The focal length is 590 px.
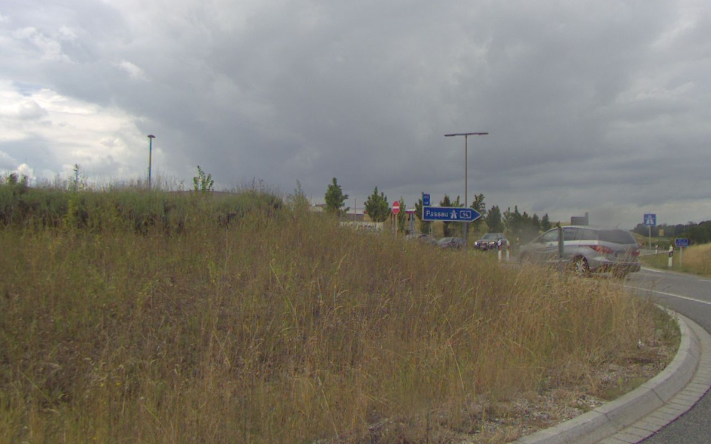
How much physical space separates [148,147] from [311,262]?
30.3m

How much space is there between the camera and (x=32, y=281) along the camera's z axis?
6.08 m

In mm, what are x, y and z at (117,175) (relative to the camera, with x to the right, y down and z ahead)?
(-4725, -891, 11409)

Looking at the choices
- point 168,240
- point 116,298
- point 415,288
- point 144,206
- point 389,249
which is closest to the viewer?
point 116,298

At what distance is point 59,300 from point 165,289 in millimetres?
1070

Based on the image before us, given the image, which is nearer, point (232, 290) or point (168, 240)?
point (232, 290)

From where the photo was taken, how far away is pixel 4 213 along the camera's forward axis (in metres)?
8.47

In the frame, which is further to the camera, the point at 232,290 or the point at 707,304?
the point at 707,304

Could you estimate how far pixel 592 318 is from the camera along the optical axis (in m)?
7.46

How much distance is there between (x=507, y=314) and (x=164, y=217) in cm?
559

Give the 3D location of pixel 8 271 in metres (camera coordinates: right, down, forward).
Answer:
(-3.63, 0.50, 5.99)

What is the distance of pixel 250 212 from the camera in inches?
393

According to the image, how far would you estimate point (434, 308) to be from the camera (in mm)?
7735

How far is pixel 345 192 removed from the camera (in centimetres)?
6128

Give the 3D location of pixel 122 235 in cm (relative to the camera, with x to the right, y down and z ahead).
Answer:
(-309, 17, 766)

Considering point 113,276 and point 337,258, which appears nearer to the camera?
point 113,276

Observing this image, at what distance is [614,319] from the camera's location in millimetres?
7613

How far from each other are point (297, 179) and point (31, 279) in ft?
170

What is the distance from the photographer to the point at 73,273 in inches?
256

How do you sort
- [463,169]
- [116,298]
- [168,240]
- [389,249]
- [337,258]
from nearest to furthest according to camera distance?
[116,298], [337,258], [168,240], [389,249], [463,169]

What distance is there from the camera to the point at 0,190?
863 cm

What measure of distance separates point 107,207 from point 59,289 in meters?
3.33

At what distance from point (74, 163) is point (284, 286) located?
11.7 feet
